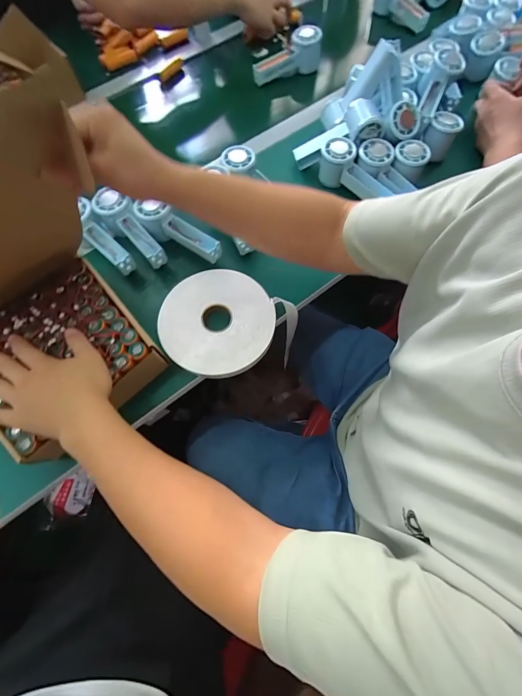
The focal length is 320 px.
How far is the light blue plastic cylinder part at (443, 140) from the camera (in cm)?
57.4
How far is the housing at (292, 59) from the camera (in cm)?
68.4
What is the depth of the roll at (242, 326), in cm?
47.2
